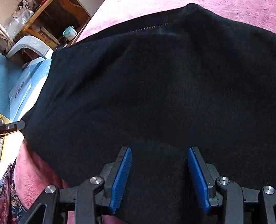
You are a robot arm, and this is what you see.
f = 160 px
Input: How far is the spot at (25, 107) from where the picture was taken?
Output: About 62.6 cm.
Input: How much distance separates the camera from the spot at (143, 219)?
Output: About 10.2 cm.
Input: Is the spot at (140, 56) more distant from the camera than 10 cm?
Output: Yes.
